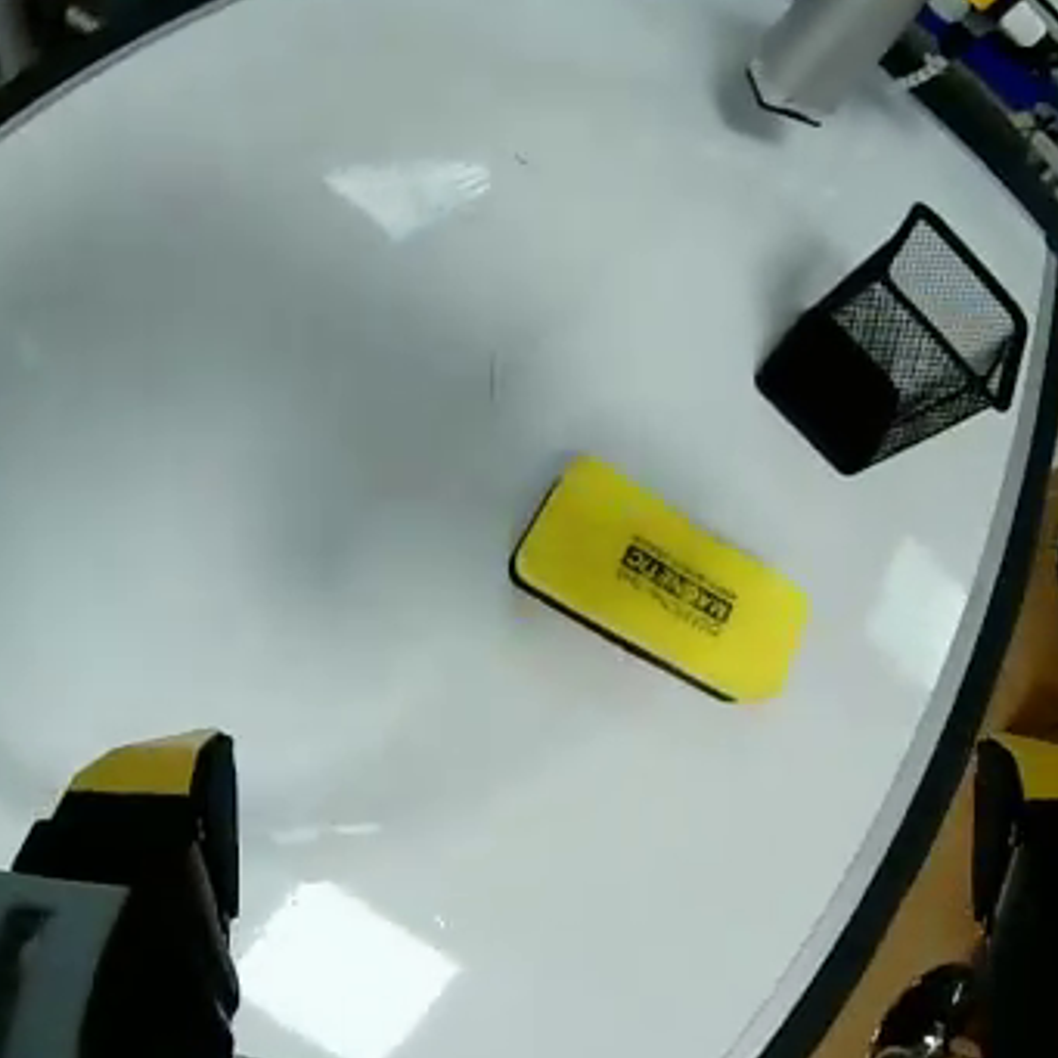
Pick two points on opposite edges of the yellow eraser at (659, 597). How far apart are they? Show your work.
True span ≈ 5.0 cm
Opposite edges: (630, 649), (699, 527)
Span in the image = √((699 - 630)² + (649 - 527)²) = 140 px
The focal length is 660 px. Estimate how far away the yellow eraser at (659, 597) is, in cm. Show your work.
Distance from the camera = focal length · true span / span in the image = 660 · 5.0 / 140 = 23.6 cm
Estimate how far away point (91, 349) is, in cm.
20.1
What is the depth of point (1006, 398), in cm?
22.5
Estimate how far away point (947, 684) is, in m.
0.291
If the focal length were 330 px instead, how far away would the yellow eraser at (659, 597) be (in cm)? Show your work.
Distance from the camera = focal length · true span / span in the image = 330 · 5.0 / 140 = 11.8 cm
